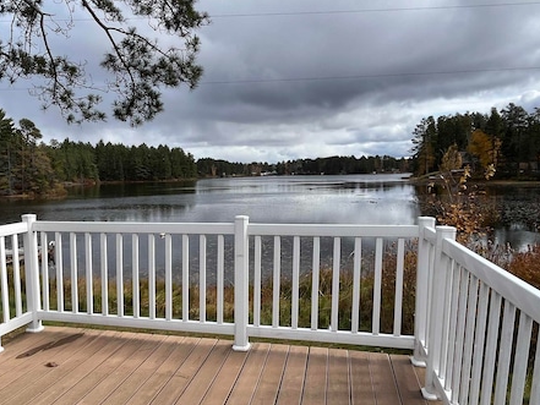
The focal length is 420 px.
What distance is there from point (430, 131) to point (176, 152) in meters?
40.5

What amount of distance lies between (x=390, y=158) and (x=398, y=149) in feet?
114

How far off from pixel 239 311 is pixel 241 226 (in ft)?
1.97

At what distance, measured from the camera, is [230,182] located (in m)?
68.2

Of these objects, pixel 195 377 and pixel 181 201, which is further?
pixel 181 201

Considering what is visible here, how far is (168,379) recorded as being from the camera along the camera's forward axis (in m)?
2.47

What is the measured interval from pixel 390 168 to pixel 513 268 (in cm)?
5972

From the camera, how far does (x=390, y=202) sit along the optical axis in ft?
68.8

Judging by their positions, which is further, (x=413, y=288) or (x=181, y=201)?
(x=181, y=201)

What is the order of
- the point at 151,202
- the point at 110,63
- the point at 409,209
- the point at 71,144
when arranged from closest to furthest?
the point at 110,63, the point at 409,209, the point at 151,202, the point at 71,144

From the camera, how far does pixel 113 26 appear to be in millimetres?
4664

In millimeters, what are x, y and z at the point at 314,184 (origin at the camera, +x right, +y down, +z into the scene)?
(5199, -2208, 52071)

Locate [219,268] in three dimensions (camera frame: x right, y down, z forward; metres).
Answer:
(-0.36, 0.47, 2.98)

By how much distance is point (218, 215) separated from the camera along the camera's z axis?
718 inches

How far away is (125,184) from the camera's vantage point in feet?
190

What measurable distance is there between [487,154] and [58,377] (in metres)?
28.9

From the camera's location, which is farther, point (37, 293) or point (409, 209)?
point (409, 209)

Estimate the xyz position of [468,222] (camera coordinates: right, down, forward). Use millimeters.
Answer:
(2351, 237, 5304)

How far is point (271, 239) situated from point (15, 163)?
31280mm

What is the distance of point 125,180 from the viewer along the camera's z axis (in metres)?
58.1

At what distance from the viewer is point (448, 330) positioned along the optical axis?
6.90 feet

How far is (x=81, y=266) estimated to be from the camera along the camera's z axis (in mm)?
10629

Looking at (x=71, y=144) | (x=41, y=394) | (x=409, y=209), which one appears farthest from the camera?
(x=71, y=144)
